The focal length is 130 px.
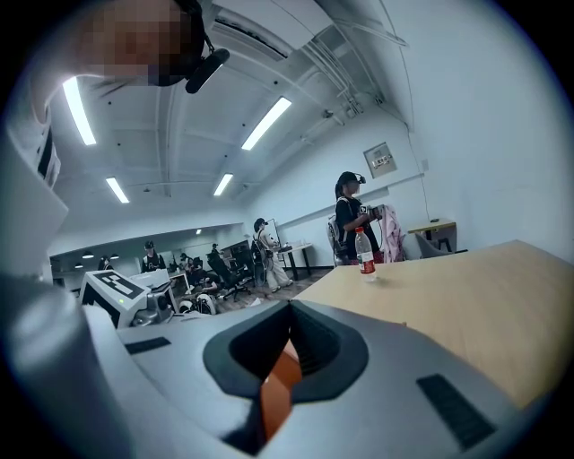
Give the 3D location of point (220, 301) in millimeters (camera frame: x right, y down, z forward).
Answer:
(-1646, 1663, 2887)

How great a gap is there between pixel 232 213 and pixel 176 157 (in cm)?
311.1

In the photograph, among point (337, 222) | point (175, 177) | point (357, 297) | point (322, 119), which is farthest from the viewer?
point (175, 177)

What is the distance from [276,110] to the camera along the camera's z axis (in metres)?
1.53

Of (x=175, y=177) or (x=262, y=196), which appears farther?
(x=262, y=196)

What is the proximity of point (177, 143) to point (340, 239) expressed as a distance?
338.6 cm

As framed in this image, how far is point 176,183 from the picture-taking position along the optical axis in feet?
9.37

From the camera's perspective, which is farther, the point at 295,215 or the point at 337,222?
the point at 295,215

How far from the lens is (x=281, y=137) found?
271.0 centimetres

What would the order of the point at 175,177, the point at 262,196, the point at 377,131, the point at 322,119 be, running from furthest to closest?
1. the point at 262,196
2. the point at 175,177
3. the point at 322,119
4. the point at 377,131

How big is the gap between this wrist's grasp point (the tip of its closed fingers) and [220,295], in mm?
3955

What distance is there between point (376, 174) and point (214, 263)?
3.60 m

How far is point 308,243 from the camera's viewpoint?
3.50 metres

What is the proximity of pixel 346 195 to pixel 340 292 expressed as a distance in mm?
1091

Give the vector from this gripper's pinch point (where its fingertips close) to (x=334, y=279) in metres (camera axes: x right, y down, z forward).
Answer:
(0.249, 0.184, 0.550)

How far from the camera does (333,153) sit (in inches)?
99.86

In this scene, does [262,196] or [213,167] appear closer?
[213,167]

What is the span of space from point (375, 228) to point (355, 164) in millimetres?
1291

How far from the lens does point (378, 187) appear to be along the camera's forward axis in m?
2.11

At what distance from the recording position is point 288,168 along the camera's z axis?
3.43 m

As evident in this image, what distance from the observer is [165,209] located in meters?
3.62

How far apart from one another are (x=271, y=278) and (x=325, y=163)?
9.122 ft

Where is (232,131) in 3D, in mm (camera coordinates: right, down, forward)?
(-1150, -2128, 2315)

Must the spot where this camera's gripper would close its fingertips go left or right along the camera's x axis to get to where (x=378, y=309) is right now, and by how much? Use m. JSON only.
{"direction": "right", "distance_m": 0.268}

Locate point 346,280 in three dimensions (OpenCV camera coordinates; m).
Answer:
(0.281, 0.225, 0.599)

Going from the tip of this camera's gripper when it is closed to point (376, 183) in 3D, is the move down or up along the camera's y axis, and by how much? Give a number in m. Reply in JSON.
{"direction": "up", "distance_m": 0.960}

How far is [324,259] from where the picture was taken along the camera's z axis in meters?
3.29
